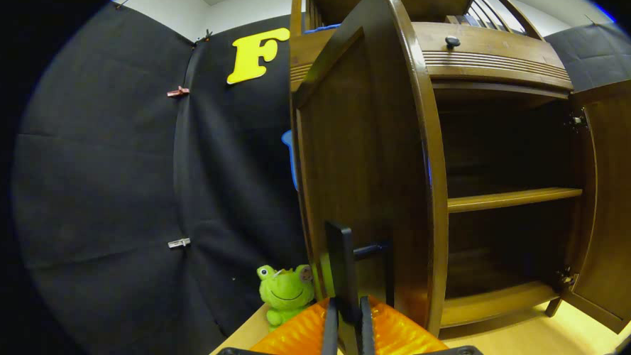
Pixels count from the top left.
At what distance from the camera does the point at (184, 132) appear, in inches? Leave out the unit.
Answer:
29.6
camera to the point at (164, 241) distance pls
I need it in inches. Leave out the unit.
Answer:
28.7
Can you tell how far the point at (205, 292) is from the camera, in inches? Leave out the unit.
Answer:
30.6
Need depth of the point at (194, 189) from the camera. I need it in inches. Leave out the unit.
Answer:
29.5
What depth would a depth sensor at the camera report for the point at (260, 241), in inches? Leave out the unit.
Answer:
27.0
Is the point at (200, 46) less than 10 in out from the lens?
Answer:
no
